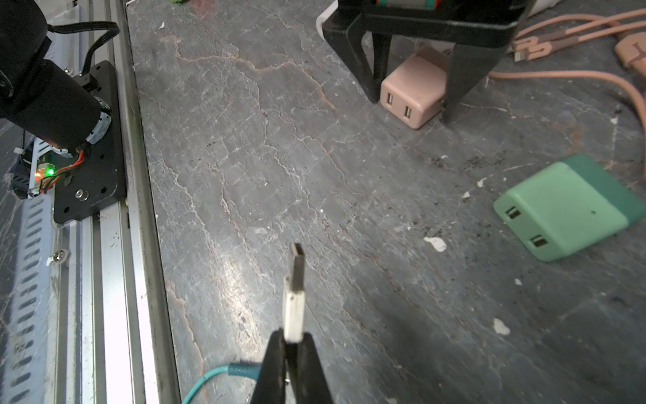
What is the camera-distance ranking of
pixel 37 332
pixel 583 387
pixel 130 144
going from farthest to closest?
pixel 130 144
pixel 37 332
pixel 583 387

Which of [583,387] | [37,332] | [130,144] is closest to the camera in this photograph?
[583,387]

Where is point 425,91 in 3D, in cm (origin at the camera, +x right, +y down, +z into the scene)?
(7.0, -7.2, 18.7)

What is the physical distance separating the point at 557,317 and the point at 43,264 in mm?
378

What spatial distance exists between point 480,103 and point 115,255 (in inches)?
12.48

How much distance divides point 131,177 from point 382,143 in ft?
0.761

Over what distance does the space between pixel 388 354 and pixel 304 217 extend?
9.6 cm

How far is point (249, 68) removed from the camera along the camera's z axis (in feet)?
0.854

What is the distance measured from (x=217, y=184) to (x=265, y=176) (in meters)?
0.044

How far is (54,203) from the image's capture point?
8.59 inches

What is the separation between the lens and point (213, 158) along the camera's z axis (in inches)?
8.80

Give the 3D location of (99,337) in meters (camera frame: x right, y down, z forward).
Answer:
(-0.170, 0.096, 0.177)

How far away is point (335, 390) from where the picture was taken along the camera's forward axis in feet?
0.496

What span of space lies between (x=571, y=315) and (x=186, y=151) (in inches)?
11.50

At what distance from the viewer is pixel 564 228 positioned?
0.475 ft

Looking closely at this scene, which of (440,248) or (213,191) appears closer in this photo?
(440,248)

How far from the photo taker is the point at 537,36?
220 millimetres

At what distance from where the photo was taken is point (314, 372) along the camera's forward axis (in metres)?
0.073

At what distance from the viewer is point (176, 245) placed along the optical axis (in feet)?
0.645

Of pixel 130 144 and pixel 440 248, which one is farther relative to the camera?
pixel 130 144

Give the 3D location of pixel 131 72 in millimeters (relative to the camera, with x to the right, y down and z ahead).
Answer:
(-240, -151, 293)

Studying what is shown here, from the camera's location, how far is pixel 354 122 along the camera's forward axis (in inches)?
8.60
